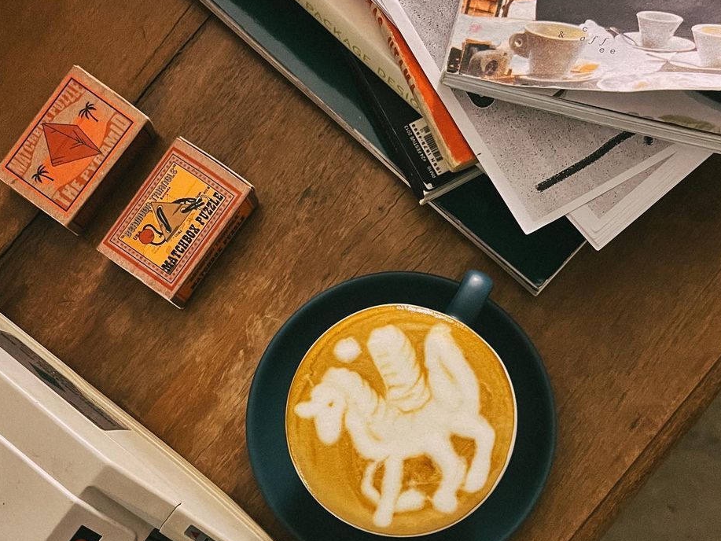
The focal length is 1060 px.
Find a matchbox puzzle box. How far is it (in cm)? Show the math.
Pixel: (179, 222)
Edge pixels: (139, 279), (219, 163)
Apparent span = √((219 − 139)² + (279 − 163)²) = 141 px
Physical span ≈ 6.7 cm
Depth = focal length × physical span / apparent span = 1060 × 6.7 / 141 = 50.4 cm
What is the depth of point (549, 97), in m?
0.463
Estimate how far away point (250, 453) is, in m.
0.491
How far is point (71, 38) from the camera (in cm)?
52.2
